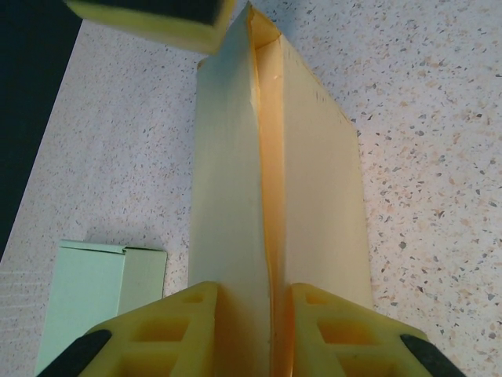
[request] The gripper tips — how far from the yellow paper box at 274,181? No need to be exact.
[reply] It's 4 cm.
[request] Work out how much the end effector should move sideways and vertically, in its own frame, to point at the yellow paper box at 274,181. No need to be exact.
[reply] It's 1 cm right and 3 cm up.
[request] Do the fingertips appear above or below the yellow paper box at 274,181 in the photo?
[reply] The fingertips appear below the yellow paper box at 274,181 in the photo.
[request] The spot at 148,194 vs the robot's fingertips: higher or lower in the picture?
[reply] In the picture, the spot at 148,194 appears higher than the robot's fingertips.
